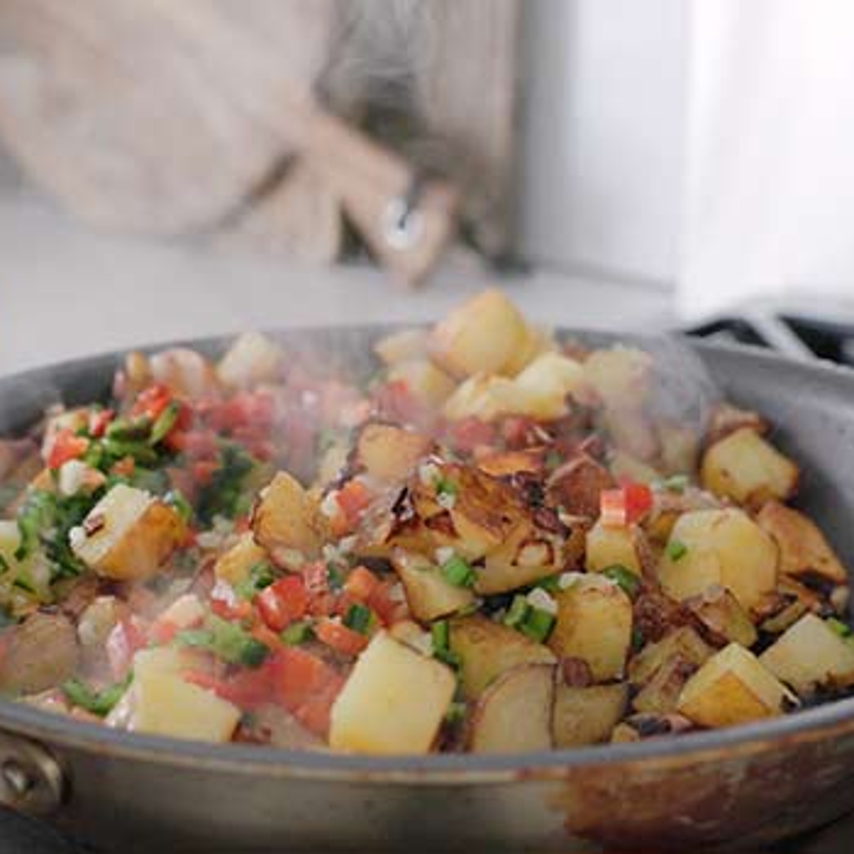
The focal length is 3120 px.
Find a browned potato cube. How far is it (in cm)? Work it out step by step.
Position in the image: (730, 691)
Endpoints: (679, 699), (782, 684)
Apparent size = √((782 - 679)² + (699 - 684)²) = 104 px
True size ≈ 2.3 cm
Distance = focal length · true size / apparent size = 3120 · 2.3 / 104 = 69.0 cm
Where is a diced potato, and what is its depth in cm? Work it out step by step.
Position in the image: (391, 701)
Endpoints: (333, 747), (440, 662)
Apparent size = √((440 - 333)² + (747 - 662)²) = 137 px
True size ≈ 2.9 cm
Distance = focal length · true size / apparent size = 3120 · 2.9 / 137 = 66.0 cm
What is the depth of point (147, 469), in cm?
81.5
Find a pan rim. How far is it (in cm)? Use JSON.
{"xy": [503, 764], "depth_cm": 61.7}
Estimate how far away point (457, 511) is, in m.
0.715
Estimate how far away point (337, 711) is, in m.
0.665
